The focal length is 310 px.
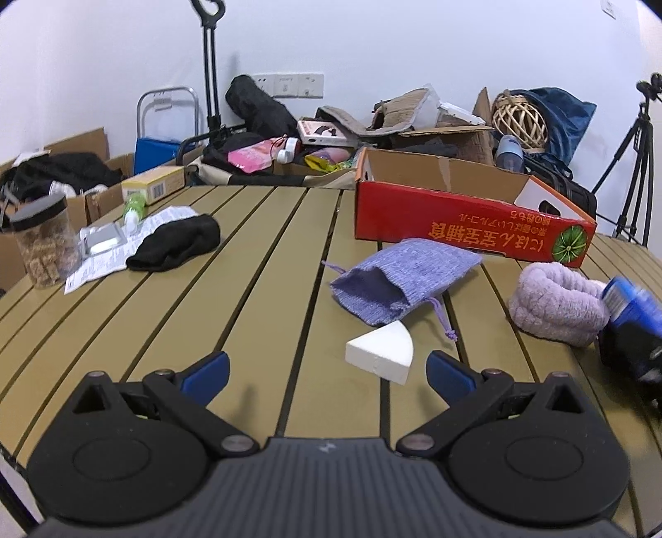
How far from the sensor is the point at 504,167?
604 millimetres

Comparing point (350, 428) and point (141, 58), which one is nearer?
point (350, 428)

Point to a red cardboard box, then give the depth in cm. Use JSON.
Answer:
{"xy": [468, 215], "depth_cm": 31.9}

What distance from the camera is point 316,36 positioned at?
80.6 cm

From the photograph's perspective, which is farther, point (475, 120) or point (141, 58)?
point (141, 58)

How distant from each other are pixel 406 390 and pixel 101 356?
230mm

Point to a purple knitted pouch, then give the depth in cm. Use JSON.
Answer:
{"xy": [397, 282], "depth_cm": 20.9}

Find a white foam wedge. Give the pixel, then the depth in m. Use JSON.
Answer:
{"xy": [381, 352], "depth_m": 0.187}

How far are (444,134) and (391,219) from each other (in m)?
0.394

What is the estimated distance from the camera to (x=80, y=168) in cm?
76.5

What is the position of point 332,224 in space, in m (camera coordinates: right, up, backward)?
(0.005, 0.070, -0.408)

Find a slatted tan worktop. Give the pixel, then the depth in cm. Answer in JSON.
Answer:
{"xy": [265, 265], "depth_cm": 32.1}

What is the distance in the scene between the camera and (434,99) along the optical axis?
685 millimetres

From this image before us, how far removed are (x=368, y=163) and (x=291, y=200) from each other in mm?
152

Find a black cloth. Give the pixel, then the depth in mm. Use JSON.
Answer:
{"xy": [176, 244], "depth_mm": 304}

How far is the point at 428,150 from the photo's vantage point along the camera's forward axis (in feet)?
1.738

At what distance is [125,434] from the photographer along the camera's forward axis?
0.052 meters

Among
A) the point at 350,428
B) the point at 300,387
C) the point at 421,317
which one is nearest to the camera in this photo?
the point at 350,428

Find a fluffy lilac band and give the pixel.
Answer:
(555,304)

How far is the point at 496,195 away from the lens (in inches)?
20.05

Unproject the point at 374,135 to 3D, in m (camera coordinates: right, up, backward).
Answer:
(0.092, 0.294, -0.585)

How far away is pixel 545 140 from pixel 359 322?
3.089 ft

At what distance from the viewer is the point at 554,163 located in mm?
726
